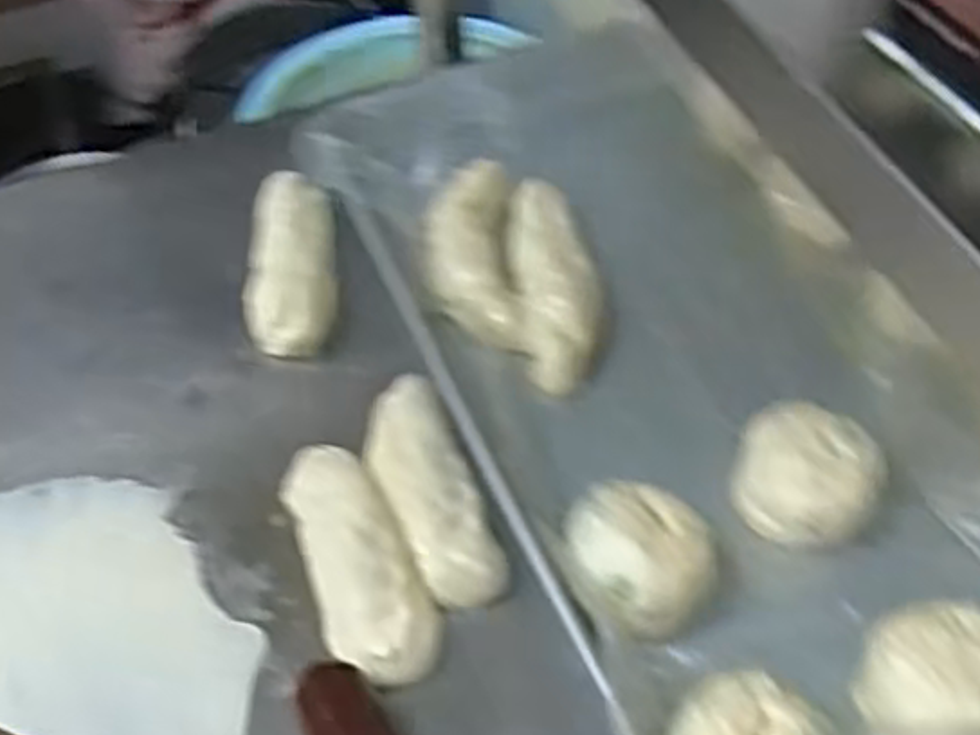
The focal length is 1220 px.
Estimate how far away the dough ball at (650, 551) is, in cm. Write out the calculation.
Edges: (642, 482), (642, 640)
True size ≈ 8.2 cm
Size in the image = 640 - 482 = 158 px
Distance from the camera = focal length × true size / size in the image = 1220 × 8.2 / 158 = 63.3 cm
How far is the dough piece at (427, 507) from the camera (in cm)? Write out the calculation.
Edges: (382, 392), (483, 608)
True size ≈ 13.4 cm
Size in the image = √((483 - 382)² + (608 - 392)²) = 238 px
Distance from the camera = focal length × true size / size in the image = 1220 × 13.4 / 238 = 68.7 cm
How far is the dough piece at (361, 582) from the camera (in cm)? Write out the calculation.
Edges: (321, 446), (401, 689)
True size ≈ 13.9 cm
Size in the image = √((401 - 321)² + (689 - 446)²) = 256 px
Distance from the camera = focal length × true size / size in the image = 1220 × 13.9 / 256 = 66.2 cm
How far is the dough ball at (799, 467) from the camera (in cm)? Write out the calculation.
Edges: (730, 477), (888, 477)
True size ≈ 8.5 cm
Size in the image = 888 - 730 = 158 px
Distance from the camera = focal length × true size / size in the image = 1220 × 8.5 / 158 = 65.6 cm
